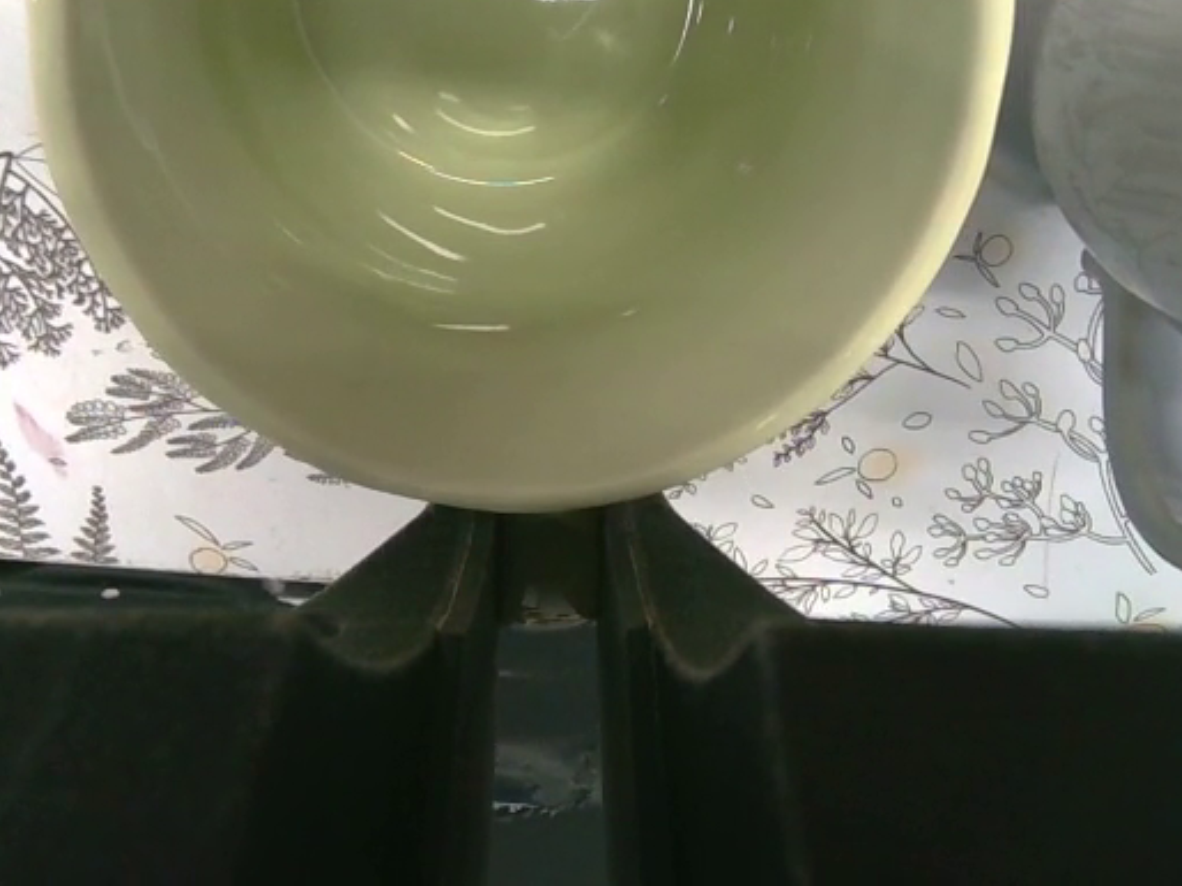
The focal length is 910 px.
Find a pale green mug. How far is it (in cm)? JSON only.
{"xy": [513, 132], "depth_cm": 16.3}
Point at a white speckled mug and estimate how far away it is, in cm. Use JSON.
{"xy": [1169, 44], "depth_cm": 10.0}
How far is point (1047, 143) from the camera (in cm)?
13.6
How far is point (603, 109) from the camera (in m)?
0.16
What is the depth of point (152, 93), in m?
0.10
